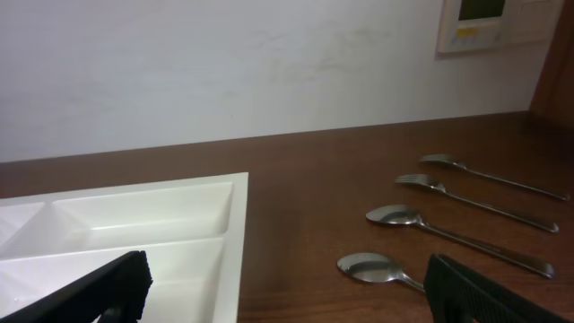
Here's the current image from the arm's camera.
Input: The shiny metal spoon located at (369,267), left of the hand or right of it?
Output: right
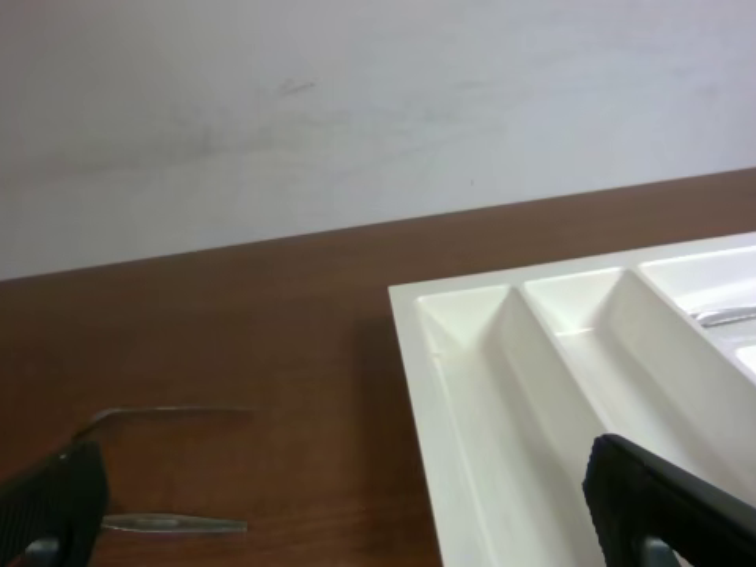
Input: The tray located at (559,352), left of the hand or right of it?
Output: right
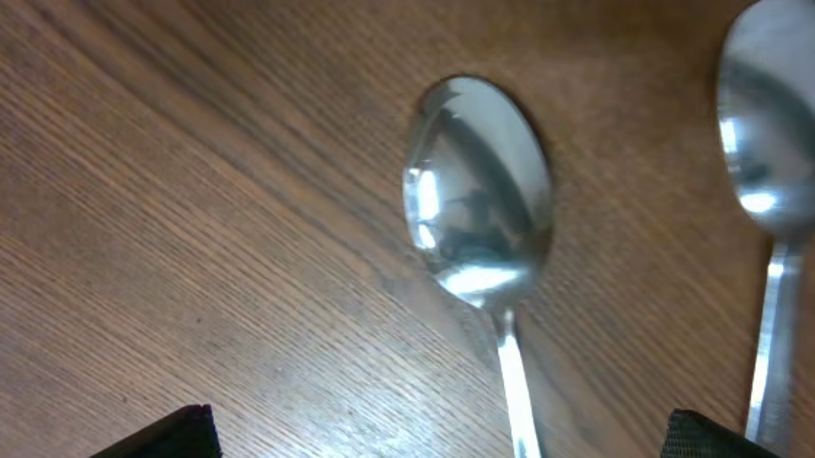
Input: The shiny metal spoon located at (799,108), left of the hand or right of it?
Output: right
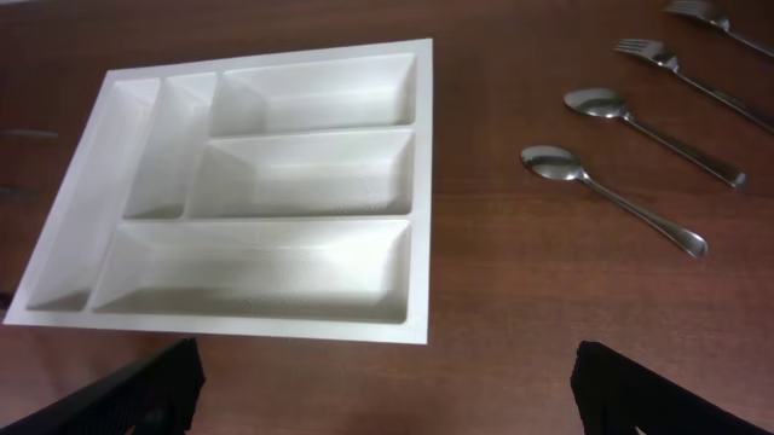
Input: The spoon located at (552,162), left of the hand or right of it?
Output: right
